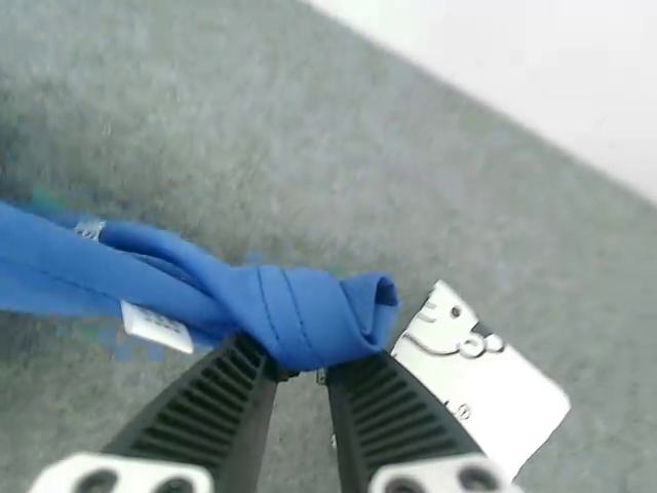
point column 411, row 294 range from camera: 41.3 centimetres
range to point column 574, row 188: 54.0 centimetres
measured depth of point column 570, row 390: 44.4 centimetres
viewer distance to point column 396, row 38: 51.2 centimetres
